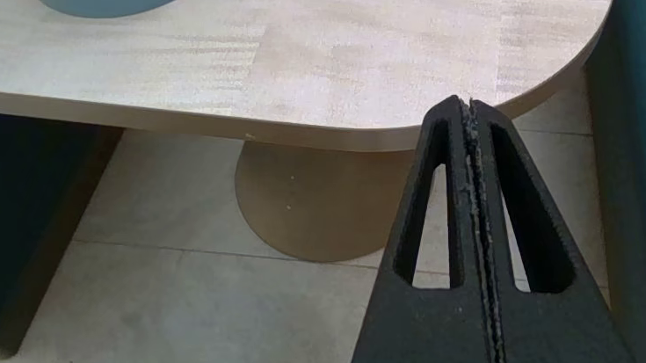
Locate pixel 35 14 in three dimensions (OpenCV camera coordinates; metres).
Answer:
(-0.165, -0.098, 0.353)

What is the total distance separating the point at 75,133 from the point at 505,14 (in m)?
0.91

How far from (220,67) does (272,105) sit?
0.135 feet

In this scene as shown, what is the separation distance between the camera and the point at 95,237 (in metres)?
1.12

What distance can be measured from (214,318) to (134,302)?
14.5 cm

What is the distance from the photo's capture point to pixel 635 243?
0.61m

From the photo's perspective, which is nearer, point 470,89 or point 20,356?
point 470,89

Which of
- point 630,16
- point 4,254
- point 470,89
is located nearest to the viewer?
point 470,89

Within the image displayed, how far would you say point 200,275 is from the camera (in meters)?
1.04

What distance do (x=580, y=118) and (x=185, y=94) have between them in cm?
99.4

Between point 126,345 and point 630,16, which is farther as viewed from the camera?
point 126,345

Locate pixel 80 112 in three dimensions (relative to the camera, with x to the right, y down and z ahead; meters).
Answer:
(-0.125, -0.037, 0.318)

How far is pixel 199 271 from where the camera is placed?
104.3 centimetres

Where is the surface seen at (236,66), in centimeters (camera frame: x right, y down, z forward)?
(-4.5, -6.2, 31.0)

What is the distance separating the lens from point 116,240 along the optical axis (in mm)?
1103

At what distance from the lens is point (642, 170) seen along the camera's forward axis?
0.57 meters

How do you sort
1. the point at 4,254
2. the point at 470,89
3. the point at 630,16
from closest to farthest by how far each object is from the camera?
the point at 470,89 < the point at 630,16 < the point at 4,254

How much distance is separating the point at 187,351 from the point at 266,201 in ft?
0.94

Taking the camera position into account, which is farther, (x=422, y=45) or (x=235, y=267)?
(x=235, y=267)

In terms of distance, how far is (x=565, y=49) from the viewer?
285 millimetres

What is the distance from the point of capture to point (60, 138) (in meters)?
1.00

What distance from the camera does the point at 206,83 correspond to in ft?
1.00
